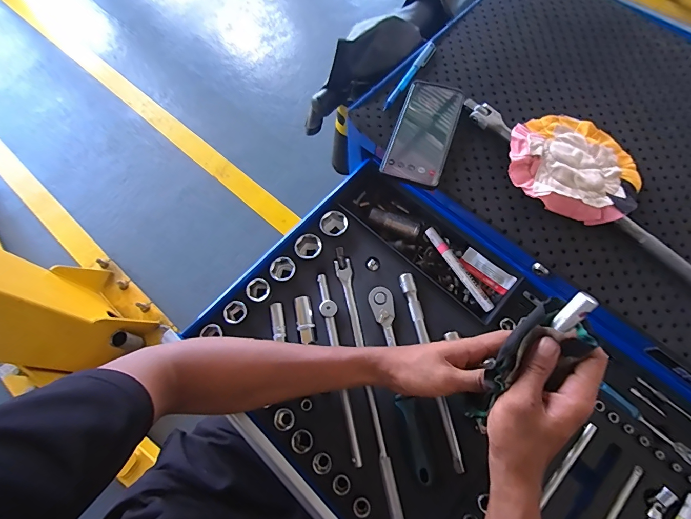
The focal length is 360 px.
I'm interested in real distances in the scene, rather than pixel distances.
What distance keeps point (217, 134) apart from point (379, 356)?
1.626m

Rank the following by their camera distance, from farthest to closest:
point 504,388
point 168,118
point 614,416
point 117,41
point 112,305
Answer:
1. point 117,41
2. point 168,118
3. point 112,305
4. point 614,416
5. point 504,388

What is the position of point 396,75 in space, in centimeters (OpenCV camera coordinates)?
(7.5, -27.2, 53.5)

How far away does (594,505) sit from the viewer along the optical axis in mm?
409

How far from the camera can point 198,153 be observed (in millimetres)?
1564

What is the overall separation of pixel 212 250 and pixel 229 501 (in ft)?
3.707

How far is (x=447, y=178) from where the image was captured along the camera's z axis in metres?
0.475

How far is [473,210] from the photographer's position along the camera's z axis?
45.7cm

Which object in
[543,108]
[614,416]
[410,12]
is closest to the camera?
[614,416]

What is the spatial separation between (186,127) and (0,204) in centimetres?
73.1

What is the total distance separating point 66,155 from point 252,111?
809 mm

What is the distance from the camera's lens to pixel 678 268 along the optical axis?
39.9cm

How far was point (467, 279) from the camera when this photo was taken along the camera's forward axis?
1.637 ft

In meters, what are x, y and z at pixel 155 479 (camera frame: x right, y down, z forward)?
(-0.240, 0.278, 0.457)

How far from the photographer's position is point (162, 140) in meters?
1.597

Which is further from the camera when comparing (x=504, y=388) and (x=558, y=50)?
(x=558, y=50)

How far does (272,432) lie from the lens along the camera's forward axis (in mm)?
429

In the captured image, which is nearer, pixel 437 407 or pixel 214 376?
pixel 214 376

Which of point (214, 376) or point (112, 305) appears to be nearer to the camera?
point (214, 376)

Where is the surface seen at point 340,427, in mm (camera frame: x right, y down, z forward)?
(-6, 204, 438)

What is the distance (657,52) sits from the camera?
20.54 inches

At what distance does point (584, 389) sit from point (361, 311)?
0.262 meters

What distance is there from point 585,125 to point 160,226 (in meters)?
1.453
